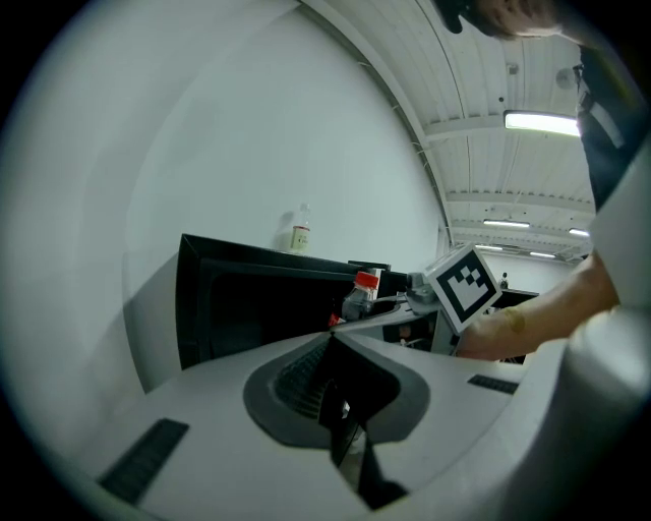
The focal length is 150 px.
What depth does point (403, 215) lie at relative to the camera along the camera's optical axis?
143.2 cm

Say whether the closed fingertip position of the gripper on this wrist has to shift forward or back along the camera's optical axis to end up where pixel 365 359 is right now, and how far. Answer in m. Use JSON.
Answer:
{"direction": "back", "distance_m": 0.039}

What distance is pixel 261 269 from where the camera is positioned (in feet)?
0.592

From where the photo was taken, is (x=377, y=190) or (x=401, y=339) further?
(x=377, y=190)

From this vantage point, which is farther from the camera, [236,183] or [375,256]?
[375,256]

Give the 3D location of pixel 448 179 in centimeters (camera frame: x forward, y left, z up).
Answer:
(231.7, -231.0, 152.6)

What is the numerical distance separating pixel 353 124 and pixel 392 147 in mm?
606

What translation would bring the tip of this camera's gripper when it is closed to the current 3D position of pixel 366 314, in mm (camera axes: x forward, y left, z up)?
(72, -40, -17)

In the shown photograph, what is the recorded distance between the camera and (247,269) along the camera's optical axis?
0.168 meters

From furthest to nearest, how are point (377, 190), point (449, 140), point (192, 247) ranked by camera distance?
point (449, 140)
point (377, 190)
point (192, 247)

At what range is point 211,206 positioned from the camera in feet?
1.277

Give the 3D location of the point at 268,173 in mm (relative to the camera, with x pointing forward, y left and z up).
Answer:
(502, 220, 314)

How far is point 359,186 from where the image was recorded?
34.85 inches

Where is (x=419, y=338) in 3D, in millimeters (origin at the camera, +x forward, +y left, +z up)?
(137, -96, -84)

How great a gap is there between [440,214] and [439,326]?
166.37 inches

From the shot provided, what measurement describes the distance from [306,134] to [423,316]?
31.14 inches

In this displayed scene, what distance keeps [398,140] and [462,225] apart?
3.793 m

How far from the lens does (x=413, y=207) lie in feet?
5.427

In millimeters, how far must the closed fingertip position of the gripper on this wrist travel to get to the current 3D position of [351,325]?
53

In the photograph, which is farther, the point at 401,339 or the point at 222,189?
the point at 222,189

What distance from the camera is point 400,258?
1.471 m

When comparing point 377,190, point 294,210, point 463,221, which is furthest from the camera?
point 463,221

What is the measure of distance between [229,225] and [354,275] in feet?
1.359

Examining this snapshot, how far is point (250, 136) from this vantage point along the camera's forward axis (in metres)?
0.427

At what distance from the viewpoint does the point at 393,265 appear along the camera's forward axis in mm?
1347

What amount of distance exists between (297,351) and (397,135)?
1.915m

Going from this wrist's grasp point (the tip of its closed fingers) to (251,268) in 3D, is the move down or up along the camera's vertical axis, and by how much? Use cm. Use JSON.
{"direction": "up", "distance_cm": 4.2}
